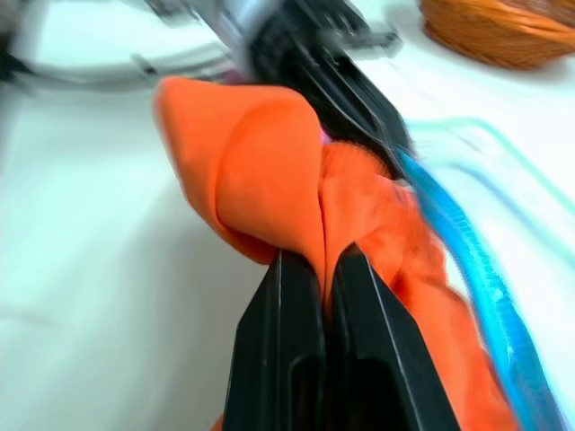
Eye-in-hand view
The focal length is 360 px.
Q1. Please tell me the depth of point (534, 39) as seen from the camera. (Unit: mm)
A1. 418 millimeters.

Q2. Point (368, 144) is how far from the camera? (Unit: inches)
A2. 4.9 inches.

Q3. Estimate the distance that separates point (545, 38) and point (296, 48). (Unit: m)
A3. 0.434 meters.

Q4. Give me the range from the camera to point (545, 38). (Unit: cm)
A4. 41.6 centimeters.

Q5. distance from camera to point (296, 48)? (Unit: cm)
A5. 14.2 centimeters.

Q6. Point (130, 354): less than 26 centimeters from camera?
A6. Yes.

